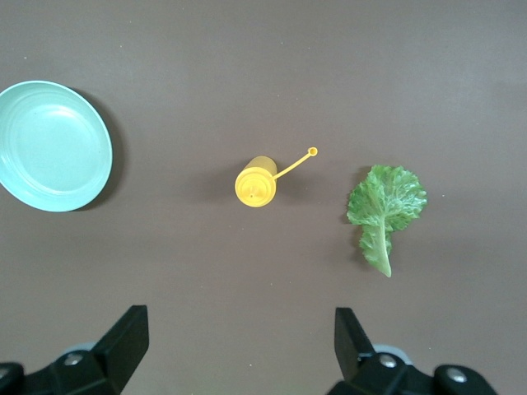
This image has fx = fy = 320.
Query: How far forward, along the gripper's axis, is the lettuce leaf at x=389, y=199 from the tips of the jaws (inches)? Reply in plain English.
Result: Along where the gripper points, the separation between its tips and the lettuce leaf at x=389, y=199 is 12.9 inches.
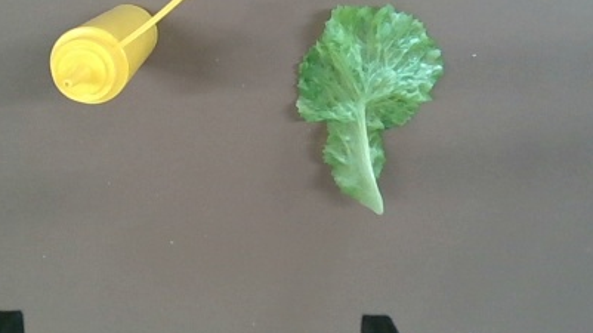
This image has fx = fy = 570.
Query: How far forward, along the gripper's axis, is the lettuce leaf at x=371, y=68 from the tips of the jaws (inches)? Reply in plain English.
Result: Along where the gripper points, the separation between its tips and the lettuce leaf at x=371, y=68 is 12.3 inches.
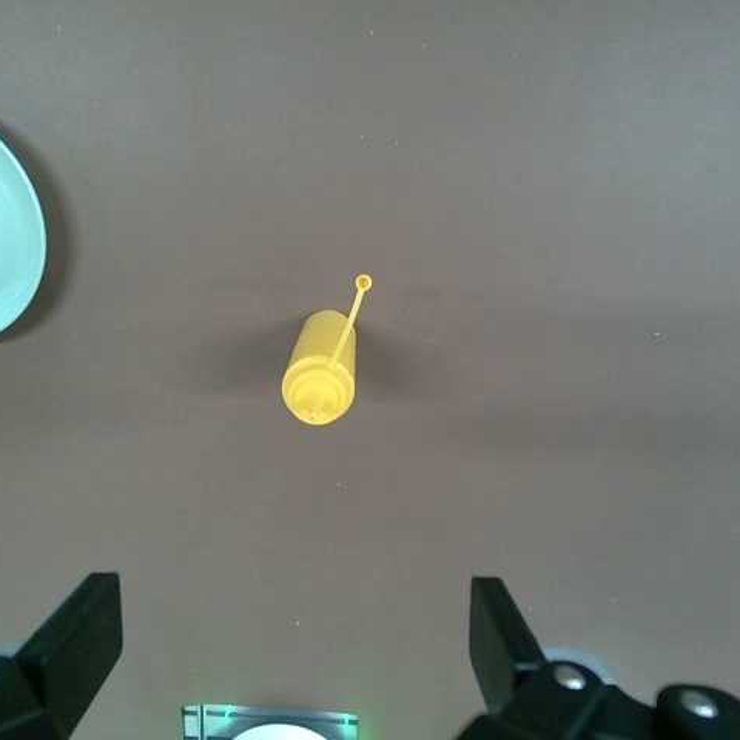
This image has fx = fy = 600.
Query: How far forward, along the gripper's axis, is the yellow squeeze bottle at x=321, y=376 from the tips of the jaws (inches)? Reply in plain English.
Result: Along where the gripper points, the separation between its tips and the yellow squeeze bottle at x=321, y=376 is 8.2 inches.
